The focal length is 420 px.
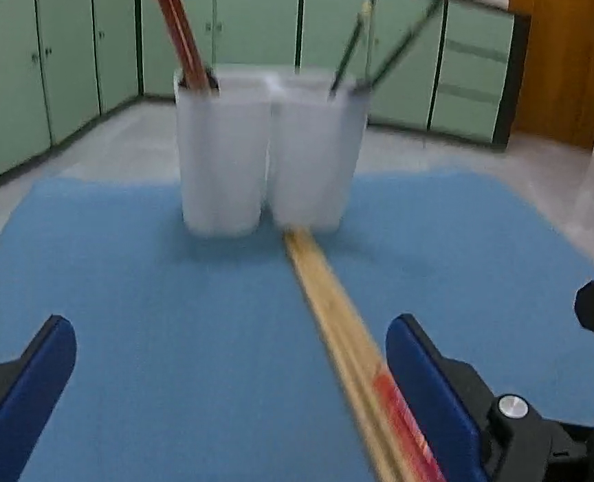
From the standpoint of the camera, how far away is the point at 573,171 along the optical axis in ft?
6.792

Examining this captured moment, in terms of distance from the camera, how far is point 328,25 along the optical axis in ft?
6.379

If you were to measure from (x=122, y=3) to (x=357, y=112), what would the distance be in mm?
2198

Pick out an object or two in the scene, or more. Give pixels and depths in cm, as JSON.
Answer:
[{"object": "white two-cup holder", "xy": [271, 152], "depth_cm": 32.2}]

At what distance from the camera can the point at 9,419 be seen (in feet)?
0.211

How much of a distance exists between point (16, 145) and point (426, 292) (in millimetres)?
1653

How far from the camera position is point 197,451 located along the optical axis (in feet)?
0.619

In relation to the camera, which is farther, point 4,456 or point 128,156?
point 128,156

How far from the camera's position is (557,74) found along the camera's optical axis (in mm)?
2291

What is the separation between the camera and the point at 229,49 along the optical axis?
2107mm

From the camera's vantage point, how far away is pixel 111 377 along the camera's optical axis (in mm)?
217

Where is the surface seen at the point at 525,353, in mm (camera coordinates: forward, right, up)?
(262, 165, -81)

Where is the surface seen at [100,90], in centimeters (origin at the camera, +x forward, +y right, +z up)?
(188.0, -98.9, 76.7)

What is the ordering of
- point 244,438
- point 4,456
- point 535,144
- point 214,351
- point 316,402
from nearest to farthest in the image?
point 4,456, point 244,438, point 316,402, point 214,351, point 535,144

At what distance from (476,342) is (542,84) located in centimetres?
282.0

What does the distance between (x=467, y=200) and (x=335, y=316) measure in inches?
10.24

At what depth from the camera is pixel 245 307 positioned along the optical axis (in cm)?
28.1

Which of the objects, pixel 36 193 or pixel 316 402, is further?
pixel 36 193
